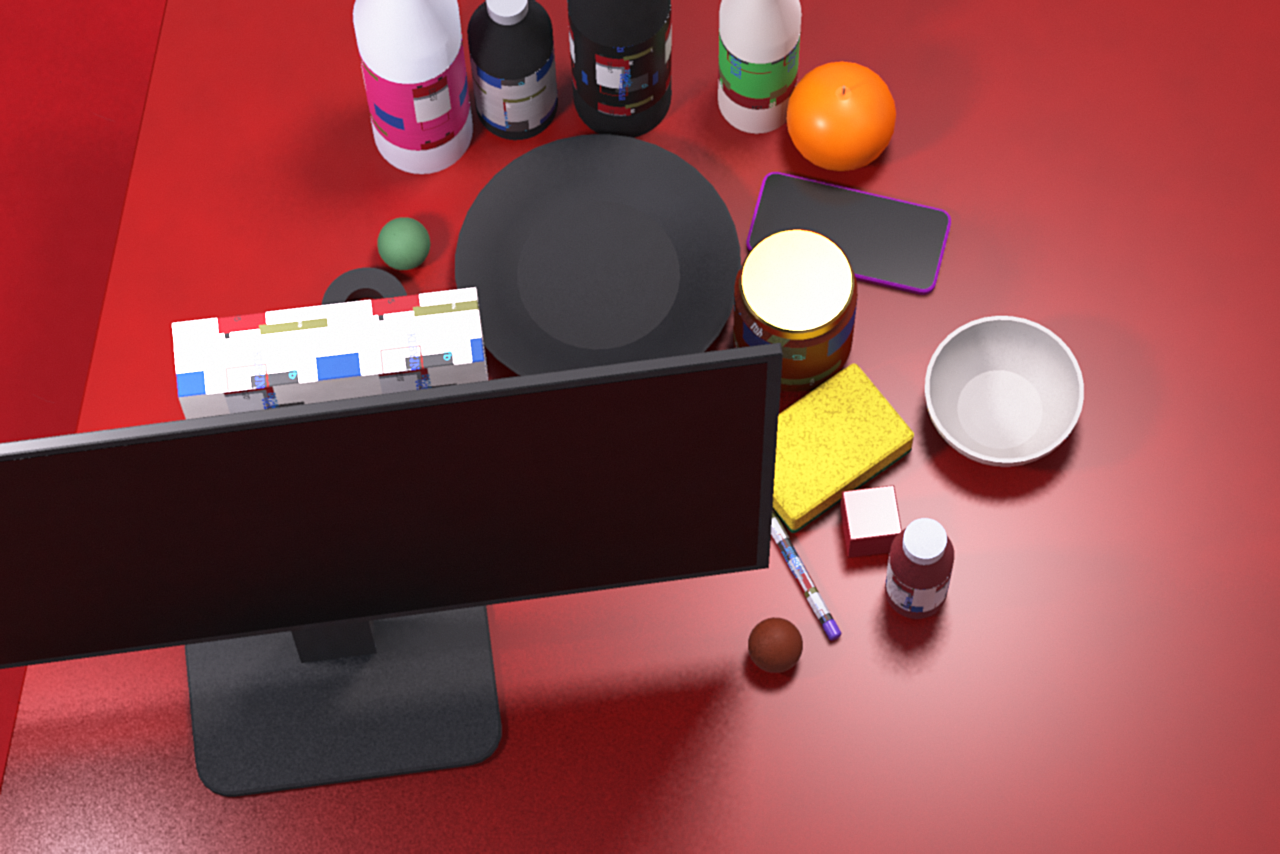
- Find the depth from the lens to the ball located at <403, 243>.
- 2.70 meters
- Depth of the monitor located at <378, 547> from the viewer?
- 2.38 meters
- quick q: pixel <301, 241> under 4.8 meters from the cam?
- Yep
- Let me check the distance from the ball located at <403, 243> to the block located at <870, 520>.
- 0.41 meters
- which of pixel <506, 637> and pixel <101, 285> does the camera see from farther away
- Pixel <101, 285>
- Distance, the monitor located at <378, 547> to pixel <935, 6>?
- 0.72 meters
